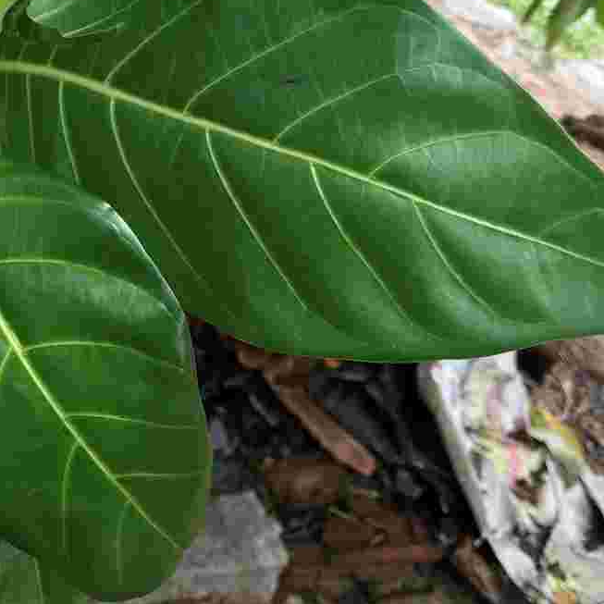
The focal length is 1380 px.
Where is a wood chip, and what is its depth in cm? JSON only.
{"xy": [326, 429], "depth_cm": 126.1}
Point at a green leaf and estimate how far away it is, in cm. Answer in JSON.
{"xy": [36, 369], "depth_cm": 44.9}
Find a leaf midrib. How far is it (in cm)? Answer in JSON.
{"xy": [14, 338], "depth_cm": 45.6}
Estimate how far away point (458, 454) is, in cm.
121.7
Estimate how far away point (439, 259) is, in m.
0.468
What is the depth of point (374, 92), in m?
0.479
